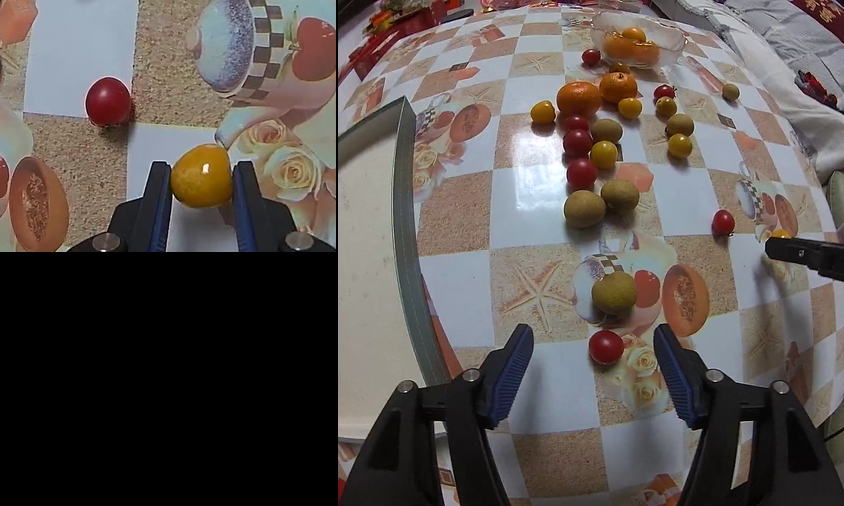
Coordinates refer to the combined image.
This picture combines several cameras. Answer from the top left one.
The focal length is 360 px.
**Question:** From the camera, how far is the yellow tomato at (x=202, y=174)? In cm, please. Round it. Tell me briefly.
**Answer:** The depth is 11 centimeters.

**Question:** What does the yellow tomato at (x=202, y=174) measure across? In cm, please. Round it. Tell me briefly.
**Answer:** Approximately 2 centimeters.

